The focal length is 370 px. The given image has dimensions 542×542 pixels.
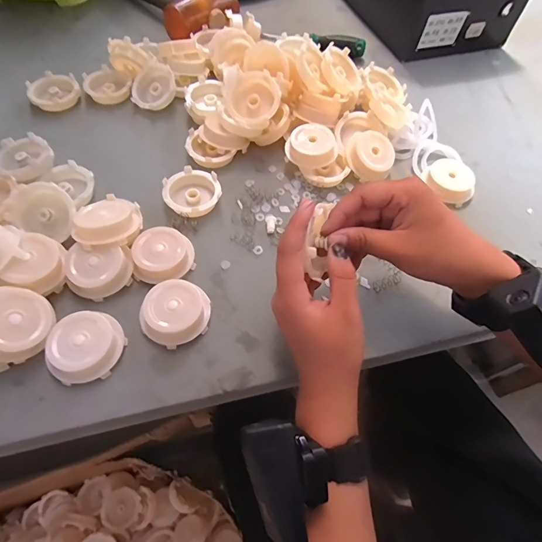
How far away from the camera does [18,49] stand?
0.508 m

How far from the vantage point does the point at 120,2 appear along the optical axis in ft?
1.862

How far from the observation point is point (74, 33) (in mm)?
535

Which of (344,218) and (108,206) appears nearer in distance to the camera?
(344,218)

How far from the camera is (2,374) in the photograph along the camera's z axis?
0.927ft

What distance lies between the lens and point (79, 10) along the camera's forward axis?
0.558 metres

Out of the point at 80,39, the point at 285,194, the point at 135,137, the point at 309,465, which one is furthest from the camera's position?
the point at 80,39

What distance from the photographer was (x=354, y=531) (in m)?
0.242

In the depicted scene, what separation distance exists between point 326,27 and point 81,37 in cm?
37.4

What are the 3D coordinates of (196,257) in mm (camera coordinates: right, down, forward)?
(-71, -13, 349)

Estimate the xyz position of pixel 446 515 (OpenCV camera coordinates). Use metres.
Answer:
(0.172, 0.241, 0.359)

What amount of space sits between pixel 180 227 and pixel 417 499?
0.361 meters

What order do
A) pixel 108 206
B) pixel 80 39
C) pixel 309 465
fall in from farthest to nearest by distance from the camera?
pixel 80 39
pixel 108 206
pixel 309 465

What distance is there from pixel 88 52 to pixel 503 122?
0.575 m

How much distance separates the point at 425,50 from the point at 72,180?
1.694 ft

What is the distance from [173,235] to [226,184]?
3.65 inches

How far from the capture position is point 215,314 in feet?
1.052

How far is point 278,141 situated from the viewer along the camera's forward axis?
429 mm

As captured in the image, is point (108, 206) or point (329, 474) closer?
point (329, 474)

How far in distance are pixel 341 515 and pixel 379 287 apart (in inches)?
7.36

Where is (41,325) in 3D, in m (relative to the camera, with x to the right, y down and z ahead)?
(-0.179, 0.043, 0.285)

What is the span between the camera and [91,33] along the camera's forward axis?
535 mm

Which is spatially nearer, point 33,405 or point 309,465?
point 309,465
